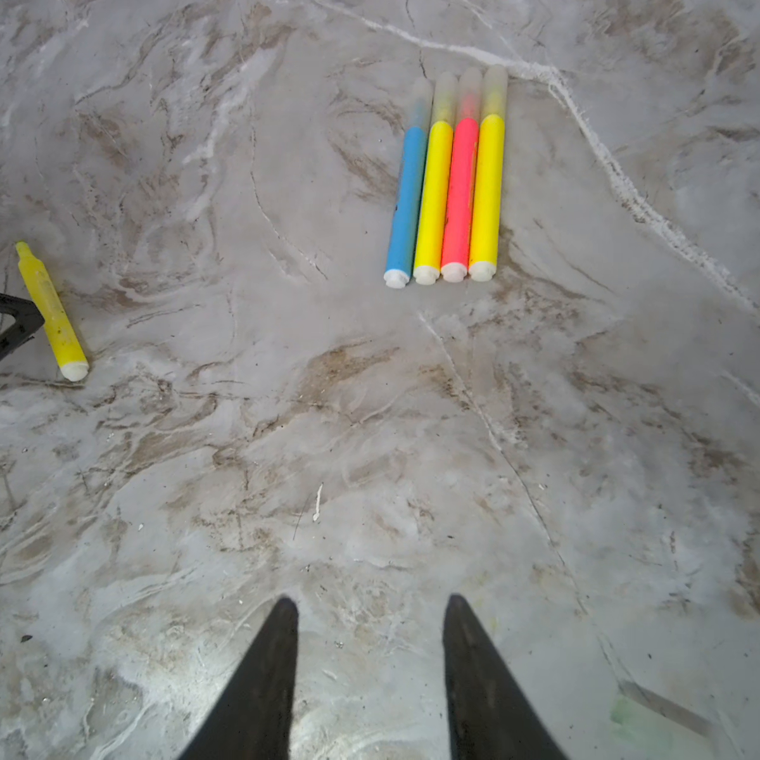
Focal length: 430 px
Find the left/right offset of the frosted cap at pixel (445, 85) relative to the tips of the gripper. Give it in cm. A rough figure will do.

5 cm to the right.

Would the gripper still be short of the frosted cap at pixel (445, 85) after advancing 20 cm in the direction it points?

Yep.

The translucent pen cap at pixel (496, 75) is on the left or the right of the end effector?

Right.

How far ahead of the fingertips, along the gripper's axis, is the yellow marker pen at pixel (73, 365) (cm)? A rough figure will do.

About 19 cm.

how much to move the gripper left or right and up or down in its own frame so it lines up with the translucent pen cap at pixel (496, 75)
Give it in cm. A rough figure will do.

8 cm to the right and 13 cm up.

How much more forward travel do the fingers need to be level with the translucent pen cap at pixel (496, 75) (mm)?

About 265 mm.

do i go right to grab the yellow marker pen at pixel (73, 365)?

Nope.

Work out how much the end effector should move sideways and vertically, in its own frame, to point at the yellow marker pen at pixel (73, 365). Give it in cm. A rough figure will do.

19 cm to the left and 3 cm down.

